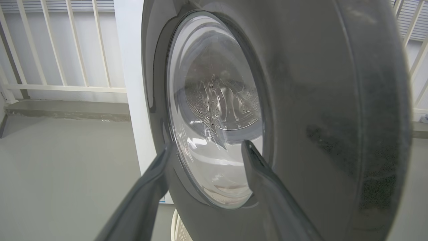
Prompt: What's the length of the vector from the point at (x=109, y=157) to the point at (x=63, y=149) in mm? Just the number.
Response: 294

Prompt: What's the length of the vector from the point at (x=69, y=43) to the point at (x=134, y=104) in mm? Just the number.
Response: 1201

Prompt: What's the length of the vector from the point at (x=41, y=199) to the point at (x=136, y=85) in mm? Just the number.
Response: 655

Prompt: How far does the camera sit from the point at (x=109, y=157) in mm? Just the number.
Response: 882

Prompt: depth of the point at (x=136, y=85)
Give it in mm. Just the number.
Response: 434

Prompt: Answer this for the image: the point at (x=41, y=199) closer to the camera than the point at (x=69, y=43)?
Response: yes

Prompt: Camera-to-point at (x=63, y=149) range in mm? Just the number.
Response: 914

